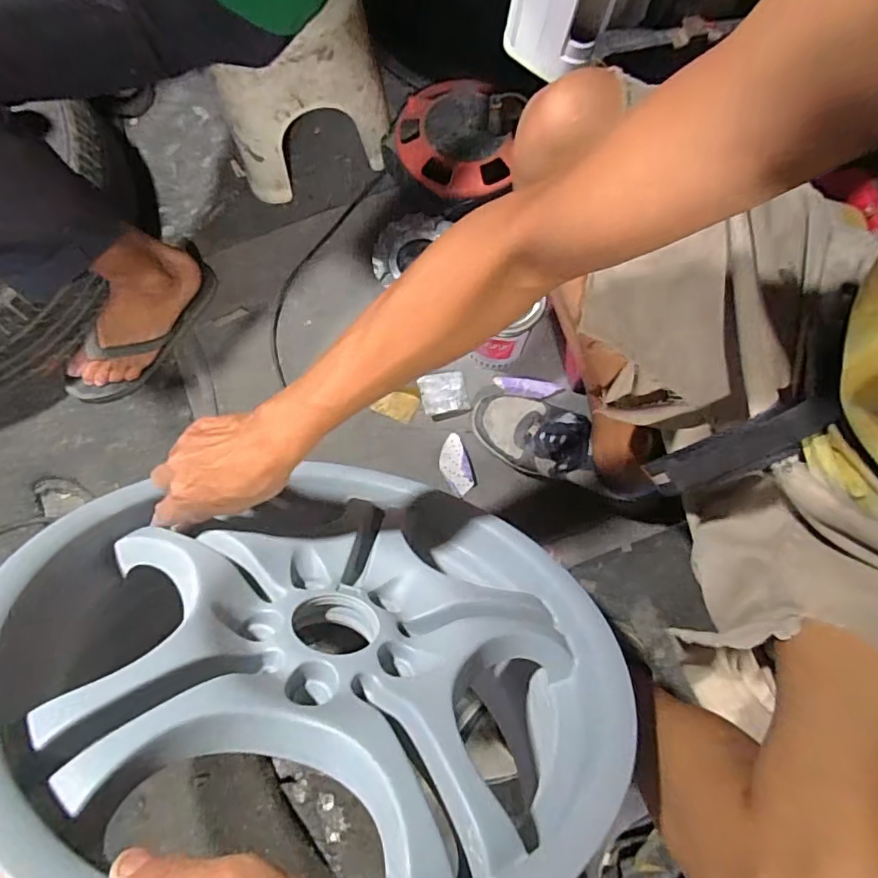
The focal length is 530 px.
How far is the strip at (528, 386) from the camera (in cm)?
75.5
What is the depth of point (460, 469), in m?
0.719
